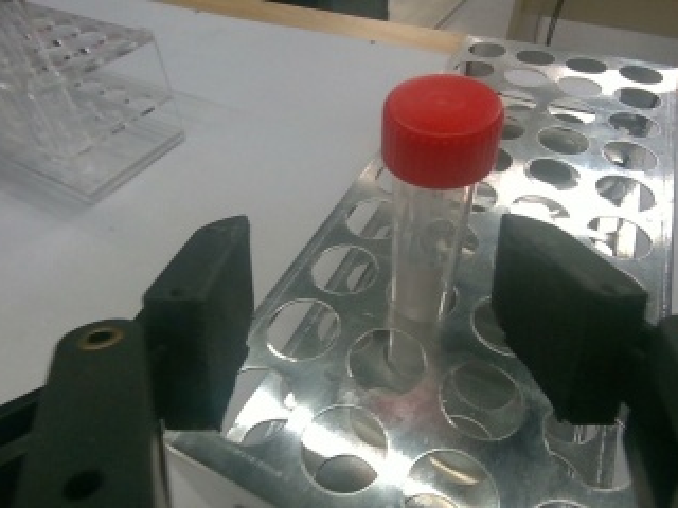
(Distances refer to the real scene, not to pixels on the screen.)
> Tell me how far it is between the spot at pixel (39, 445) and the spot at pixel (41, 274). No need to be exact. Tell me briefly.
Roughly 0.22 m.
> How far does the spot at pixel (539, 83) sit from the spot at pixel (238, 34)? No need to be exact. Tell me briefly.
Close to 0.32 m.
> Could you estimate how much farther the spot at pixel (238, 34) is from the camera than the spot at pixel (37, 295)? No need to be exact. Tell me briefly.
0.21 m.
> Tell me which of the spot at pixel (611, 341) and the spot at pixel (41, 274) is more distant from the lens. Tell me briefly.
It's the spot at pixel (41, 274).
> Does the spot at pixel (539, 83) appear closer to the camera than the spot at pixel (649, 460) in this picture? Yes or no?
No.
> What is the Euclidean distance between the spot at pixel (611, 341) and the spot at pixel (37, 295)? No need to be exact. Tell me briefly.
roughly 0.25 m
> Estimate how far from the lens the spot at pixel (39, 445) is. No need to be exact. Tell me briefly.
Close to 0.05 m.
